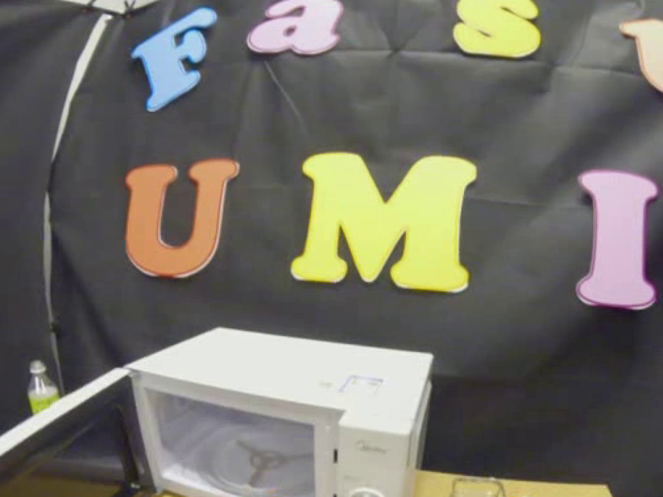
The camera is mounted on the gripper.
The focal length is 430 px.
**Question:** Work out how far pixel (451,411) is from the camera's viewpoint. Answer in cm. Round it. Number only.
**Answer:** 77

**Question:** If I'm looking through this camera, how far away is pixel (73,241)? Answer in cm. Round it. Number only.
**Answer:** 93

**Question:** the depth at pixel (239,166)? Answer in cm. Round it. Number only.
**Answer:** 89

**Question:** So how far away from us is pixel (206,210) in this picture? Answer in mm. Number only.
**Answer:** 887

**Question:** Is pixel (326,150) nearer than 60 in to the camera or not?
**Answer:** yes

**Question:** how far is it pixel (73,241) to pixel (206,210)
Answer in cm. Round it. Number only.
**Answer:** 39

